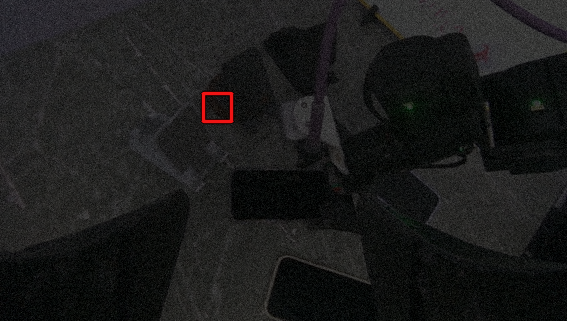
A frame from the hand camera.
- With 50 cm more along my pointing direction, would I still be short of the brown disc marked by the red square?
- No.
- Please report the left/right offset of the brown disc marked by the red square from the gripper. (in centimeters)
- 9.4 cm to the left.
